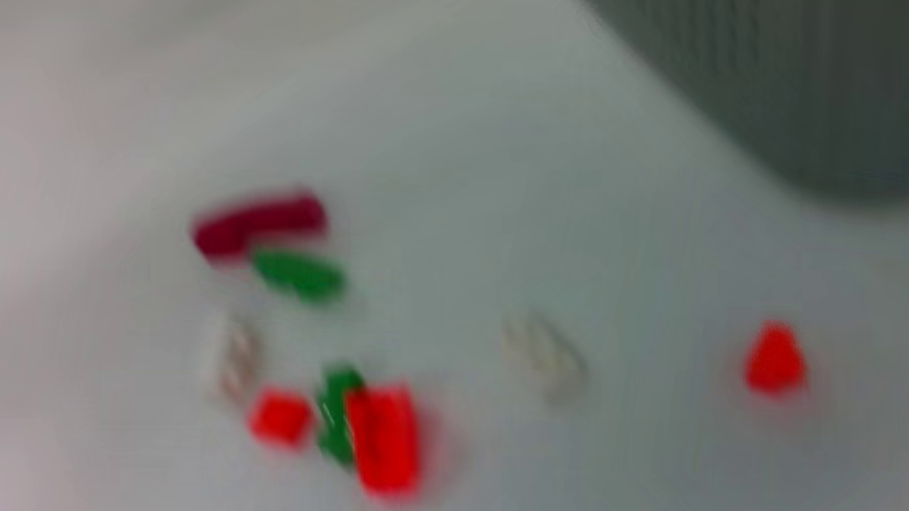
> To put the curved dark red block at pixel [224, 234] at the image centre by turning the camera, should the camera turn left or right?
left
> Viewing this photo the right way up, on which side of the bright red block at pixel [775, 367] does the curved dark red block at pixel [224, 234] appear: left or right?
left
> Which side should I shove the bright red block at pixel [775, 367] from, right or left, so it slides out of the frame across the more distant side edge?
right
